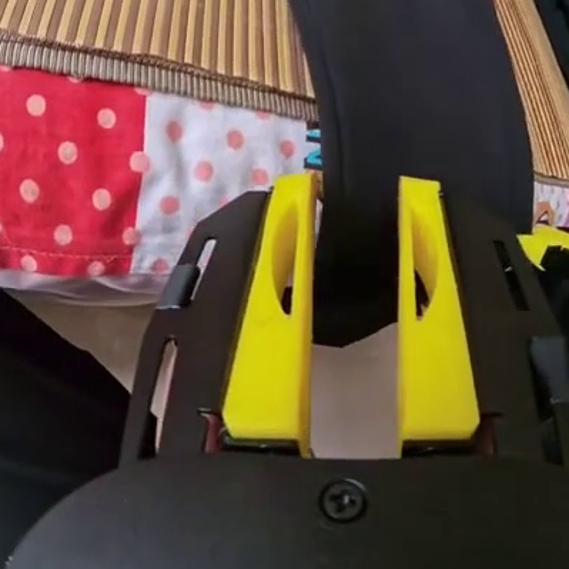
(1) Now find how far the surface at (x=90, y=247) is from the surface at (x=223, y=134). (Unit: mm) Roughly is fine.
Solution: ~85 millimeters
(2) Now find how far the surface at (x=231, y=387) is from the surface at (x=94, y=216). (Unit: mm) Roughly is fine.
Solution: ~133 millimeters
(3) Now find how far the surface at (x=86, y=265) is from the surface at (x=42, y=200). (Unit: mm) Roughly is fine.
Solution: ~38 millimeters
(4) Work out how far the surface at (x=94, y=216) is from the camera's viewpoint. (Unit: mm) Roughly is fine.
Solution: ~174 millimeters
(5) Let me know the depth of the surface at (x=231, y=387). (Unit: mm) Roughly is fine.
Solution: ~76 millimeters
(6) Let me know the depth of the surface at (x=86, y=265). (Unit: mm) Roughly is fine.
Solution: ~185 millimeters
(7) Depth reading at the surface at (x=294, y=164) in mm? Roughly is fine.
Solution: ~220 millimeters
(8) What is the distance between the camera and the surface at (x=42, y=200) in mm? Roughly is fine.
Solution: ~160 millimeters
